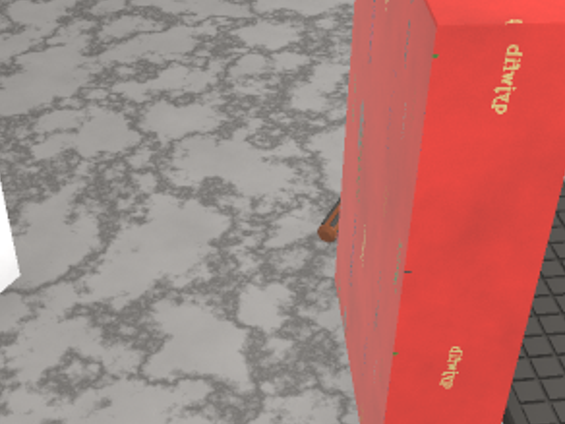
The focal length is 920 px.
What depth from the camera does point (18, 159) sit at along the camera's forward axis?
31.81 inches

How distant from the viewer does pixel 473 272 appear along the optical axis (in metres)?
0.42

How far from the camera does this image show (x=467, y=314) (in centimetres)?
43.9

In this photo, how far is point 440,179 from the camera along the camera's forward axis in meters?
0.39

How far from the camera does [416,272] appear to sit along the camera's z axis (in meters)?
0.42

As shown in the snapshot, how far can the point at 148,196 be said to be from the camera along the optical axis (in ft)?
2.51

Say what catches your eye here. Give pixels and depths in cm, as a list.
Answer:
- box (449, 167): 38.9 cm
